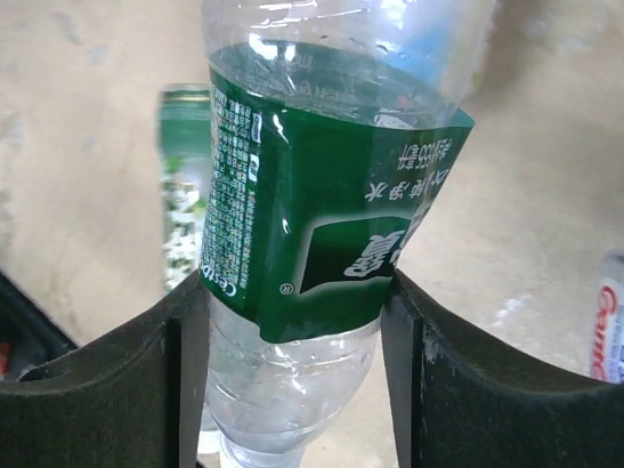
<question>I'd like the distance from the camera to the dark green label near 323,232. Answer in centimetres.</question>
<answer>10.2 cm.</answer>
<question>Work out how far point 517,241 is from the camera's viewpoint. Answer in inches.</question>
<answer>9.2 in.</answer>
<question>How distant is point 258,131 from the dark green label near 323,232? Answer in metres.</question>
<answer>0.024 m.</answer>
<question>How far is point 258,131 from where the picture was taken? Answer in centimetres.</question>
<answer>9.3 cm.</answer>
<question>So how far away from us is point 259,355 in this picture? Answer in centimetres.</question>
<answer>12.3 cm.</answer>
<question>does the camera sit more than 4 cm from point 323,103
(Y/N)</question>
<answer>Y.</answer>
